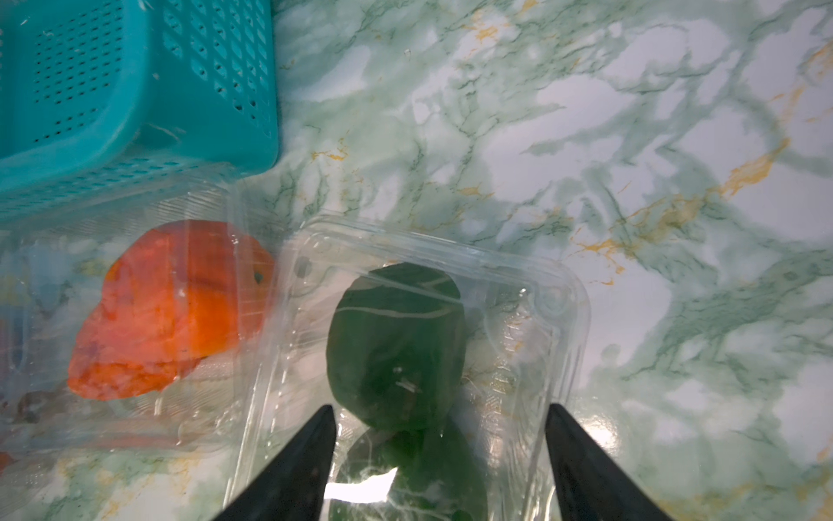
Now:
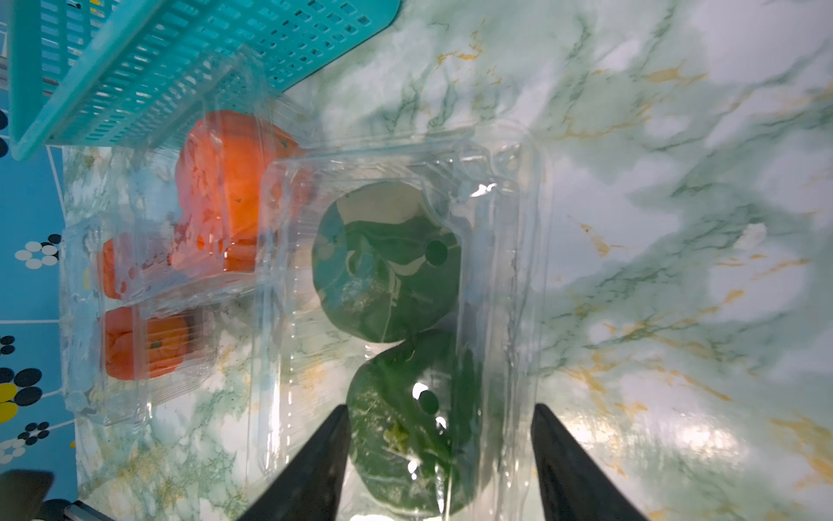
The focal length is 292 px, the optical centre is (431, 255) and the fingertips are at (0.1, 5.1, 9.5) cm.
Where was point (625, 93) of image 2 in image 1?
[447, 201]
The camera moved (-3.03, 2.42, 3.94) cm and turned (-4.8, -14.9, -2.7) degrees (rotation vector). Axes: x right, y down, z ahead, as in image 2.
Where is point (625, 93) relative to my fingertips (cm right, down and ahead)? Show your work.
Same point in image 1: (447, 201)
Lens distortion: small
Without the rotation = (447, 201) rotated by (4.8, 14.9, 2.7) degrees = (531, 174)
Disparity in x = 531 - 625 = -94 px
Pixels from centre = 531 - 431 = 100 px
Depth = (focal length * move right - pixels from centre * move ahead) / disparity = (292 * (-3.03) - 100 * 3.94) / (-94) = (-884.76 - 394) / (-94) = -1278.76 / (-94) = 13.6 cm
Right of the camera ~ 9.0 cm
Down from the camera ~ -7.0 cm
From the fingertips = (right, down, depth) - fingertips = (9.0, -7.0, 13.6) - (0.1, 5.1, 9.5) = (8.9, -12.1, 4.1) cm
Between the fingers? no
